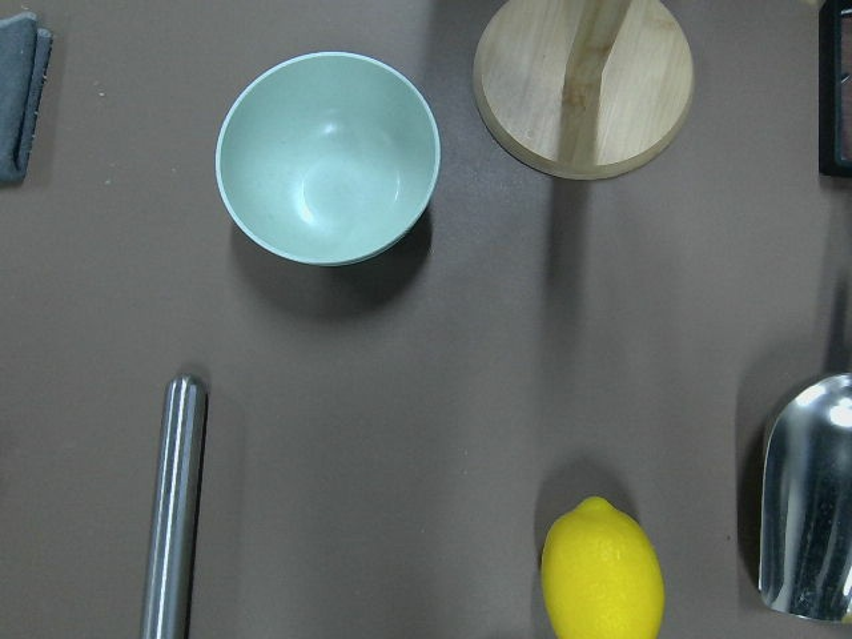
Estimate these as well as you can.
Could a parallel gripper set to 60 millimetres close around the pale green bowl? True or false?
False.
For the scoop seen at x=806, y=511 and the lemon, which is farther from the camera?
The scoop.
